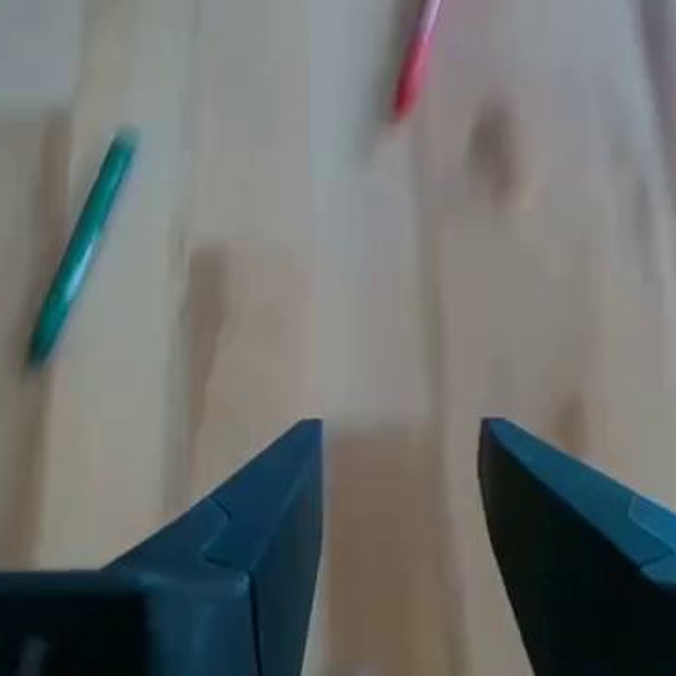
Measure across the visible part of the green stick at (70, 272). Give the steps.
True size ≈ 9.0 cm
Endpoints: (32, 366), (131, 129)
Size in the image = √((131 - 32)² + (366 - 129)²) = 257 px
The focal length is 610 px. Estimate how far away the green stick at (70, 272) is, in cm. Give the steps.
Depth = focal length · true size / size in the image = 610 · 9.0 / 257 = 21.4 cm
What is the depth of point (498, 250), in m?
0.213
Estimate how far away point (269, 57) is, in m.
0.228
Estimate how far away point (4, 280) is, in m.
0.204
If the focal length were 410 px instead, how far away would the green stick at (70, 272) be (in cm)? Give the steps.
Depth = focal length · true size / size in the image = 410 · 9.0 / 257 = 14.4 cm
